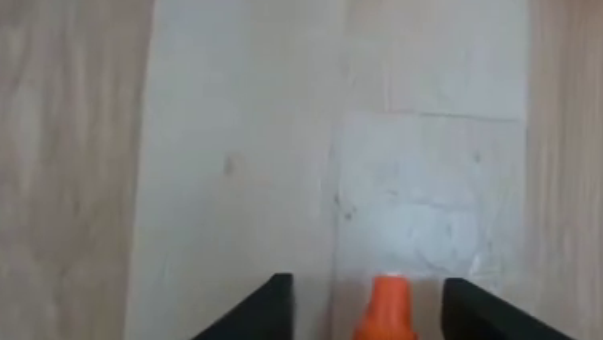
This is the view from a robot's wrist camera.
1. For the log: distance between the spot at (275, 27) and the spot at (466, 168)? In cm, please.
5.4 cm
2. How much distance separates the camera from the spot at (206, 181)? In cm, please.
11.3 cm.
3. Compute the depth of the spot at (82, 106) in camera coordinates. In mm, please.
Its depth is about 114 mm.
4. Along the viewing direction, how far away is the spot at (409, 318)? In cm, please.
I'd estimate 9.7 cm.
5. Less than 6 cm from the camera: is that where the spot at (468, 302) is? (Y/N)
N
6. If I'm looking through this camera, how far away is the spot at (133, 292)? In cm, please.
10.8 cm or so.
